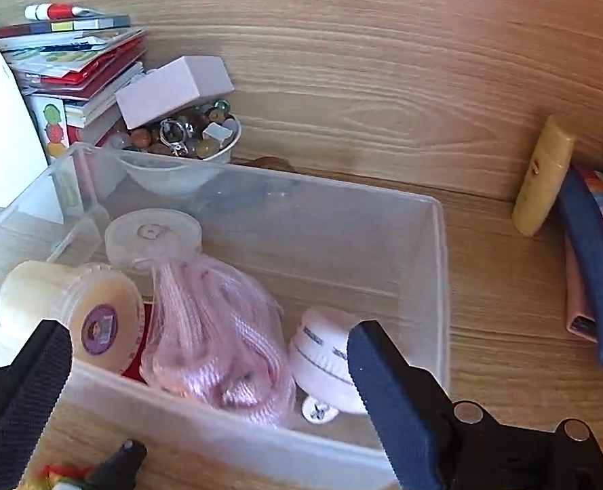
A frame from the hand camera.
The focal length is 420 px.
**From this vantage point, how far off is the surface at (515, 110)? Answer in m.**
Roughly 0.318 m from the viewpoint.

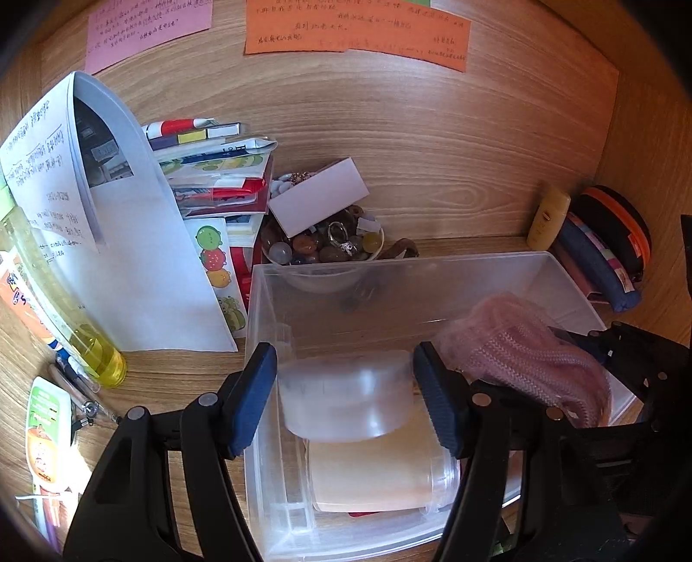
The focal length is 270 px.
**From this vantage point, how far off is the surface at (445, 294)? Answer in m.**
Roughly 0.210 m from the viewpoint.

